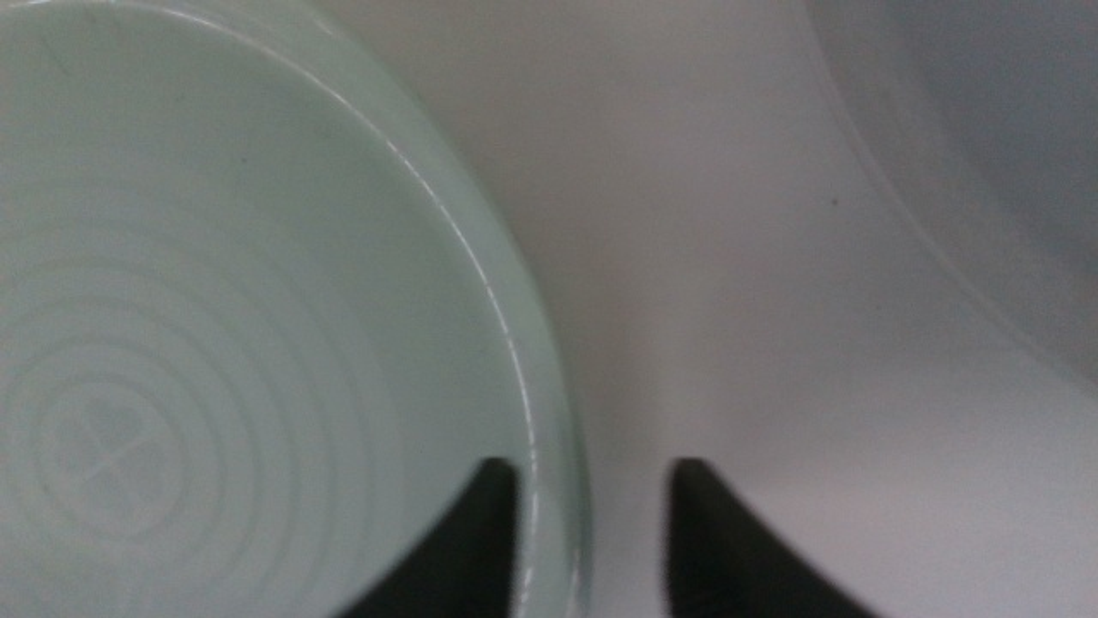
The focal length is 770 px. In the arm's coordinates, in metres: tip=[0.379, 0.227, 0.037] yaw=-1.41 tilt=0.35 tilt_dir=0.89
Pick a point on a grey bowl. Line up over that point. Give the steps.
Grey bowl: at (1013, 157)
Where the gripper would land: (616, 471)
Offset right in the image ~ 0.061 m
Offset up in the image ~ 0.054 m
Image right, in the arm's axes = (cos(yaw), sin(yaw)) = (cos(-1.41), sin(-1.41)) = (0.160, -0.987)
Image up, in the arm's axes = (-sin(yaw), cos(yaw)) = (0.987, 0.160)
Move = offset right * image right + offset up * image up = 0.061 * (0.160, -0.987) + 0.054 * (0.987, 0.160) = (0.063, -0.052) m
Target = tip + move = (0.379, 0.227) + (0.063, -0.052) = (0.442, 0.175) m
Distance to move = sqrt(0.063**2 + (-0.052)**2) = 0.082 m
Lined up to begin with (within 0.02 m)? 0.082 >= 0.02, so no
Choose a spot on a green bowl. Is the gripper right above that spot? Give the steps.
Green bowl: at (225, 345)
Where the gripper would land: (616, 471)
Offset right in the image ~ -0.073 m
Offset up in the image ~ 0.021 m
Image right, in the arm's axes = (cos(yaw), sin(yaw)) = (cos(-1.41), sin(-1.41)) = (0.160, -0.987)
Image up, in the arm's axes = (-sin(yaw), cos(yaw)) = (0.987, 0.160)
Move = offset right * image right + offset up * image up = -0.073 * (0.160, -0.987) + 0.021 * (0.987, 0.160) = (0.009, 0.075) m
Target = tip + move = (0.379, 0.227) + (0.009, 0.075) = (0.388, 0.302) m
Distance to move = sqrt(0.009**2 + 0.075**2) = 0.076 m
Lined up (within 0.02 m)? 0.076 >= 0.02, so no
